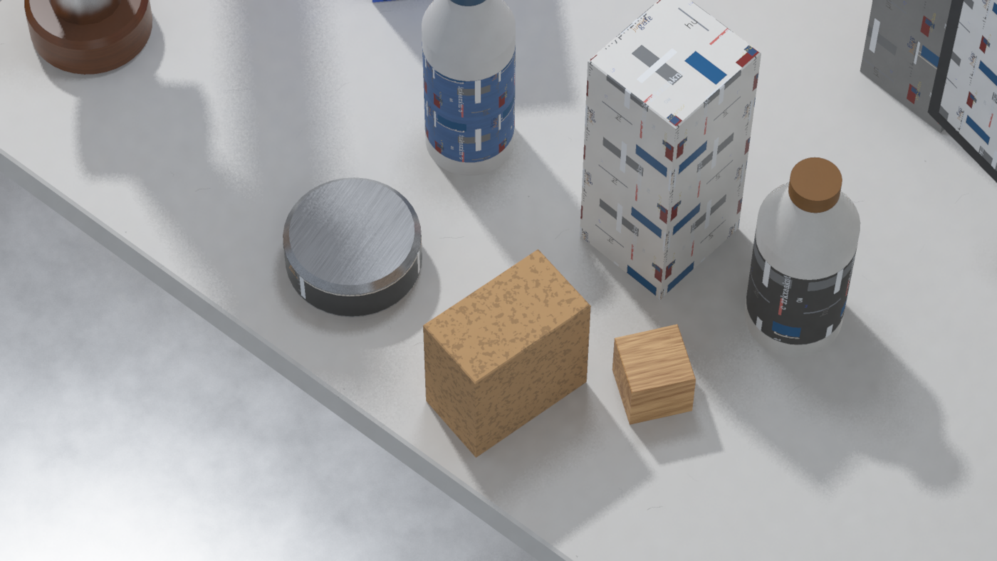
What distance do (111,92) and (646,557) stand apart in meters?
0.474

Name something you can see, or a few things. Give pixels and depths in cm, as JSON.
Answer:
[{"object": "box", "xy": [666, 142], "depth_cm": 171.1}, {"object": "bottle", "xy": [802, 261], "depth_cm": 174.1}]

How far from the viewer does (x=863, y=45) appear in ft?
6.413

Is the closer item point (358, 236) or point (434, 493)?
point (358, 236)

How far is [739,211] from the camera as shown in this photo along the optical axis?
1862mm

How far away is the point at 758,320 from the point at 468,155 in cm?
21.3

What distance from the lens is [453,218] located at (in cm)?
188.4

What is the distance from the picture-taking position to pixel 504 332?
1.735 meters

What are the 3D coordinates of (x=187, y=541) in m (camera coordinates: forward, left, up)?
(2.712, 0.281, -0.236)

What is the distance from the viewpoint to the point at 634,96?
170.4cm

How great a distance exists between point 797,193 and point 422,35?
257 millimetres

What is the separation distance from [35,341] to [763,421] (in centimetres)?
117.5

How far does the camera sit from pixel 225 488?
2.740 meters

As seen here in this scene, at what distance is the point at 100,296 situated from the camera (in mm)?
2847

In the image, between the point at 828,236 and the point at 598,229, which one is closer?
the point at 828,236

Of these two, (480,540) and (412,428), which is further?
(480,540)

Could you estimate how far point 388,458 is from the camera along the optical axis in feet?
9.043

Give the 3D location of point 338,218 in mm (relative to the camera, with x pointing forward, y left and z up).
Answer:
(1842, 98, 38)
